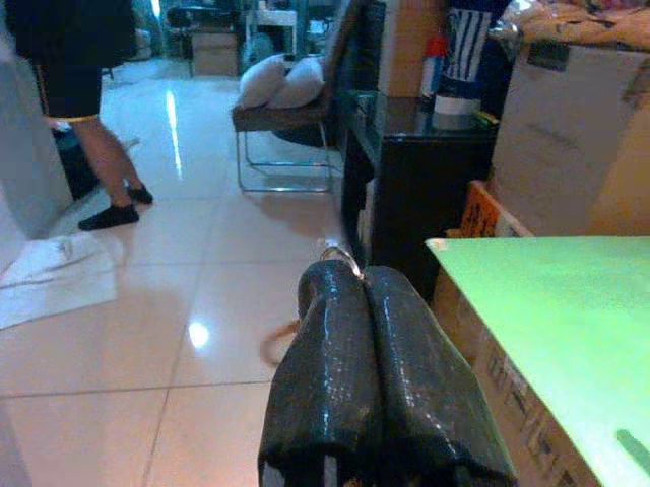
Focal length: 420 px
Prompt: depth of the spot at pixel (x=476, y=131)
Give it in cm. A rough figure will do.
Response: 96 cm

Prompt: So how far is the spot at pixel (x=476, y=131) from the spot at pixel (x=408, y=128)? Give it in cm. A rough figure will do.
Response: 16 cm

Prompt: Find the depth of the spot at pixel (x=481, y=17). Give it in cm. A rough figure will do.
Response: 98 cm

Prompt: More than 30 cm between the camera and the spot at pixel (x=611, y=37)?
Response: Yes

